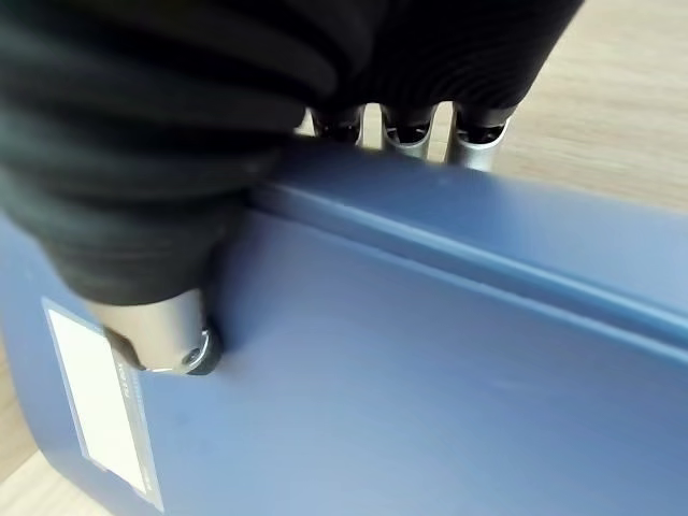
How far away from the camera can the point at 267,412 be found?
106mm

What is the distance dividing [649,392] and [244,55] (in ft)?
0.314

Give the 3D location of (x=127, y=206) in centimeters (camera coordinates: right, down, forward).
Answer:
(-3.8, -1.3, 6.5)

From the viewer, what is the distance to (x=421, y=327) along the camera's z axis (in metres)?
0.082

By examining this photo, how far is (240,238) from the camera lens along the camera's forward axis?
0.083 metres

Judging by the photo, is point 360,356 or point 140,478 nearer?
point 360,356

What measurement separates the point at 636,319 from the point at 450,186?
0.149ft

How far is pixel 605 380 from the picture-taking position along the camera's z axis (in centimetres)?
6.8

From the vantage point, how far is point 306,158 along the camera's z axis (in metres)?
0.084

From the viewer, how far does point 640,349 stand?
0.209 feet

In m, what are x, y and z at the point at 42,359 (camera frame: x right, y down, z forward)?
(-0.121, 0.036, 0.144)

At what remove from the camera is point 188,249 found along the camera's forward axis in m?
0.075

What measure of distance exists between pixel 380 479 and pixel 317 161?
83mm

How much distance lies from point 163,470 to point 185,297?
101 mm

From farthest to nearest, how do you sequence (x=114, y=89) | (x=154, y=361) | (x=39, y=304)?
(x=39, y=304) > (x=154, y=361) > (x=114, y=89)

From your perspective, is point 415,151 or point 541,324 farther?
point 415,151

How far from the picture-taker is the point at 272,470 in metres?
0.110

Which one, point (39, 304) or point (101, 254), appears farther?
point (39, 304)

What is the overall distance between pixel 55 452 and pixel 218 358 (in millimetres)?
151

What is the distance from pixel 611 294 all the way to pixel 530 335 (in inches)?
0.64

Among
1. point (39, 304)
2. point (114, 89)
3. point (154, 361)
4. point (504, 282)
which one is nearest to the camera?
point (114, 89)

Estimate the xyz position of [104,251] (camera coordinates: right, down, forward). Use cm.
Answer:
(-4.6, -0.5, 7.1)

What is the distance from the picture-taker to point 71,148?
0.057m
